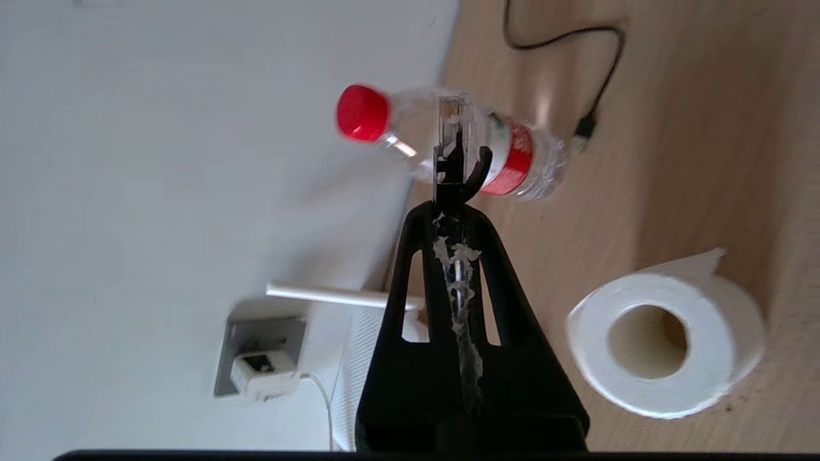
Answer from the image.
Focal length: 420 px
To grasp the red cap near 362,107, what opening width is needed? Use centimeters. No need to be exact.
3cm
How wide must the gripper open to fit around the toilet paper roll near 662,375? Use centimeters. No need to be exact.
Best guess: 8cm.
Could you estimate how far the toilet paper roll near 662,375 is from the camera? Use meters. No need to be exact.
That's 0.23m.
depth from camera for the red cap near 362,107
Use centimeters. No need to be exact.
24cm.
